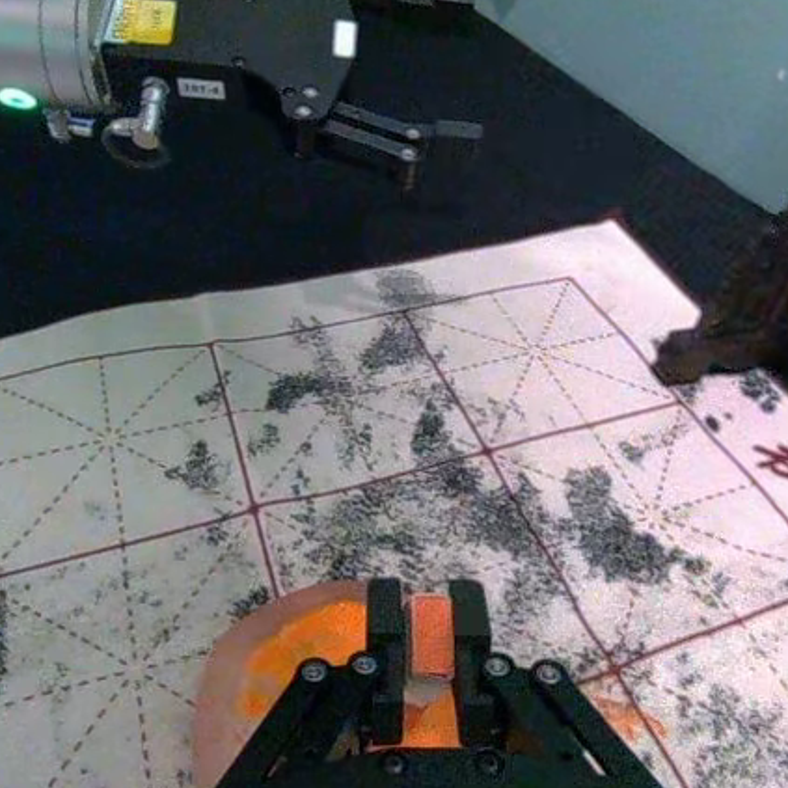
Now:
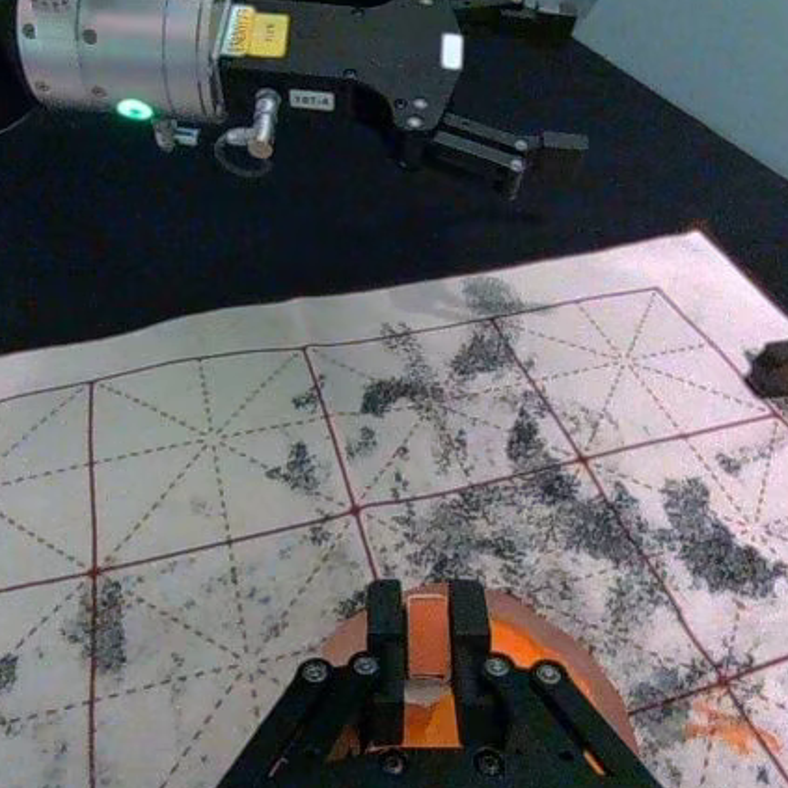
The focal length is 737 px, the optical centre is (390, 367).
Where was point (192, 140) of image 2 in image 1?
[87, 131]
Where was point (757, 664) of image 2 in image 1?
[647, 650]
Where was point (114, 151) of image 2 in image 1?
[23, 143]
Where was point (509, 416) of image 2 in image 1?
[416, 409]
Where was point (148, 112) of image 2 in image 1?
[30, 101]
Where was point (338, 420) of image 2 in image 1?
[241, 417]
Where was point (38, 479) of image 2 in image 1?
out of view
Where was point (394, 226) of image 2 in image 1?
[309, 218]
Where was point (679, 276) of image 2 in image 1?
[591, 266]
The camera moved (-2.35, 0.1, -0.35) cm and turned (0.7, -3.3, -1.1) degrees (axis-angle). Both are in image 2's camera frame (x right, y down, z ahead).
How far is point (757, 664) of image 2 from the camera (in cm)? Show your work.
Same point in image 1: (647, 650)
Lens distortion: small
Corrected for the turn = (647, 650) rotated by (-0.7, 3.3, 1.1) degrees = (691, 672)
Parallax in x = 691 - 757 = -66 px
Pixels from centre = 691 - 390 = 301 px
Depth = (focal length * move right - pixels from centre * move ahead) / parallax = (737 * (-2.35) - 301 * (-0.35)) / (-66) = (-1731.95 - (-105.35)) / (-66) = -1626.6 / (-66) = 24.6 cm
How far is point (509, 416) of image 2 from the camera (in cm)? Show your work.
Same point in image 1: (416, 409)
Lens distortion: small
Corrected for the turn = (416, 409) rotated by (-0.7, 3.3, 1.1) degrees = (458, 419)
Parallax in x = 458 - 509 = -51 px
Pixels from centre = 458 - 390 = 68 px
Depth = (focal length * move right - pixels from centre * move ahead) / parallax = (737 * (-2.35) - 68 * (-0.35)) / (-51) = (-1731.95 - (-23.8)) / (-51) = -1708.15 / (-51) = 33.5 cm
